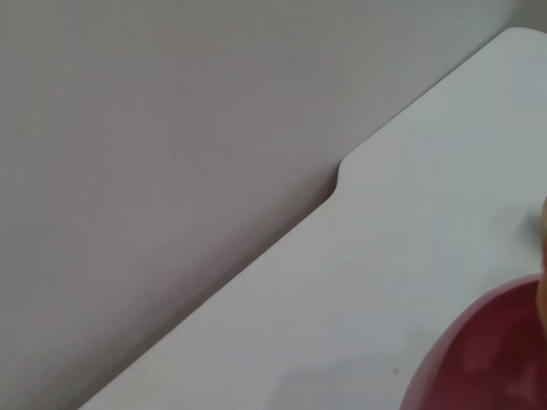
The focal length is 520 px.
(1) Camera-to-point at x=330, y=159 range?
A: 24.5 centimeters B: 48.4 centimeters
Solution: B
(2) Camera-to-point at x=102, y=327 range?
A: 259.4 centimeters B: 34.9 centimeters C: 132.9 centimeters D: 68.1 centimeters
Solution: B
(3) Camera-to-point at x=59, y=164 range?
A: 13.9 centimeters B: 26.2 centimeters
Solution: B
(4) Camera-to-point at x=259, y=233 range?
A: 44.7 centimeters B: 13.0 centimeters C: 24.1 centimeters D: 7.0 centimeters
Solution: A
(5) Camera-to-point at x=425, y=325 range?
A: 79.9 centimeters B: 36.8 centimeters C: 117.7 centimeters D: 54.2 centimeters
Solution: B
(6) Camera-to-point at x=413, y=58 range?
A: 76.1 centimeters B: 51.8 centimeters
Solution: B
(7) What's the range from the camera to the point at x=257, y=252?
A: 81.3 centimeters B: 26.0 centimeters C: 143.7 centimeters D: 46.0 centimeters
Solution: D
